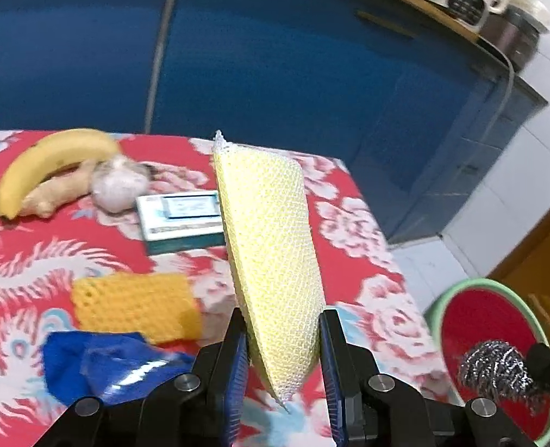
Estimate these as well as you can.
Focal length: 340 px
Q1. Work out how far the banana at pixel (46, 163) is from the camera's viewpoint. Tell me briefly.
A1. Estimated at 0.259 m.

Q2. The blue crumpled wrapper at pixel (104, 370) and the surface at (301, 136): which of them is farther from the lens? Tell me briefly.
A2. The surface at (301, 136).

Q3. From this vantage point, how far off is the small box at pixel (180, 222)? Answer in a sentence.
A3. It's about 0.266 m away.

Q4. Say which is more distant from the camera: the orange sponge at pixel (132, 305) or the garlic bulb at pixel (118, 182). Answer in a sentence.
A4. That would be the garlic bulb.

